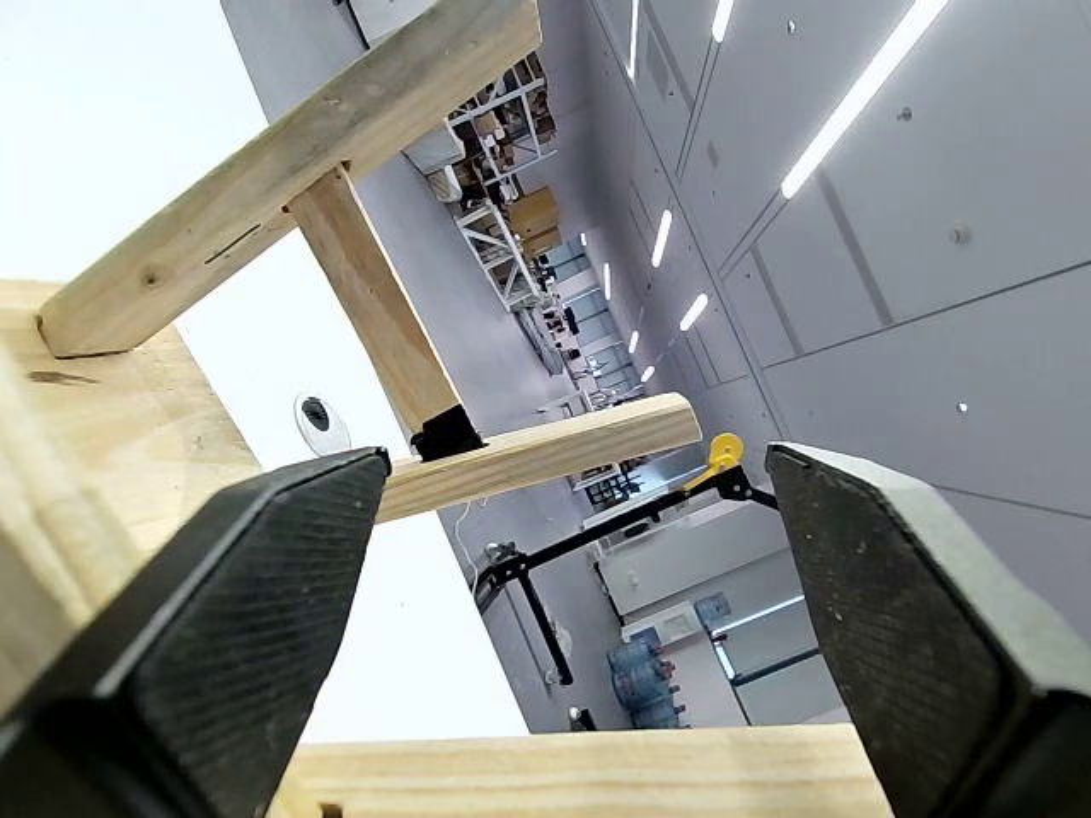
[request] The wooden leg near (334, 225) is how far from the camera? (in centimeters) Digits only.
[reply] 19.6
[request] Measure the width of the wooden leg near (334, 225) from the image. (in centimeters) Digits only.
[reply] 2.4
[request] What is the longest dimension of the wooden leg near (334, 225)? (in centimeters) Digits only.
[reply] 9.6
